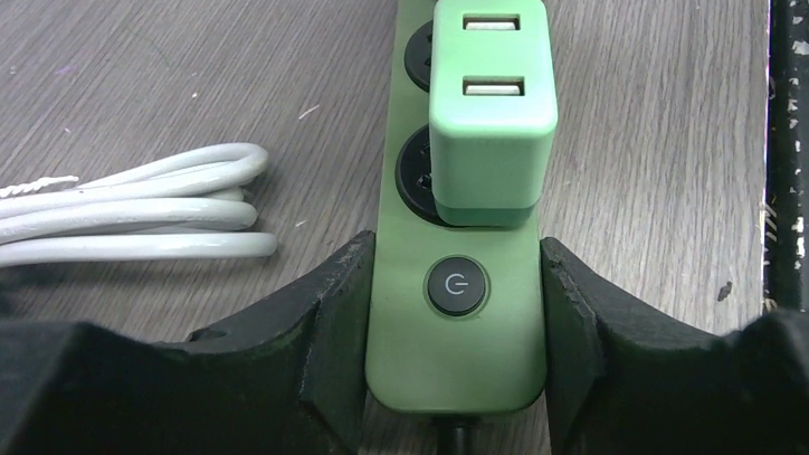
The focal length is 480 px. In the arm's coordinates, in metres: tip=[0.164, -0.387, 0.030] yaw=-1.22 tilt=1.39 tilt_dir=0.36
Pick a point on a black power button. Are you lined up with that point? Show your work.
Black power button: pixel (455, 278)
Where the gripper would land if lowered straight down: (455, 247)
Offset right in the image ≈ 0.001 m
Offset up in the image ≈ -0.017 m
Image right, in the arm's axes = (cos(yaw), sin(yaw)) = (cos(-1.22), sin(-1.22)) = (0.344, -0.939)
Image up, in the arm's axes = (-sin(yaw), cos(yaw)) = (0.939, 0.344)
Move = offset right × image right + offset up × image up = 0.001 × (0.344, -0.939) + (-0.017) × (0.939, 0.344) = (-0.016, -0.007) m
New position = tip + move = (0.164, -0.387) + (-0.016, -0.007) = (0.148, -0.394) m
Distance to move = √((-0.016)² + (-0.007)²) = 0.017 m
Lined up (within 0.02 m)? 0.017 < 0.02, so yes
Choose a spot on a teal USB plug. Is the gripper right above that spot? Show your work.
Teal USB plug: pixel (492, 114)
Where the gripper would land if lowered straight down: (455, 247)
Offset right in the image ≈ 0.011 m
Offset up in the image ≈ 0.000 m
Image right, in the arm's axes = (cos(yaw), sin(yaw)) = (cos(-1.22), sin(-1.22)) = (0.344, -0.939)
Image up, in the arm's axes = (-sin(yaw), cos(yaw)) = (0.939, 0.344)
Move = offset right × image right + offset up × image up = 0.011 × (0.344, -0.939) + 0.000 × (0.939, 0.344) = (0.004, -0.010) m
New position = tip + move = (0.164, -0.387) + (0.004, -0.010) = (0.168, -0.397) m
Distance to move = √(0.004² + (-0.010)²) = 0.011 m
Lined up (within 0.02 m)? 0.011 < 0.02, so yes
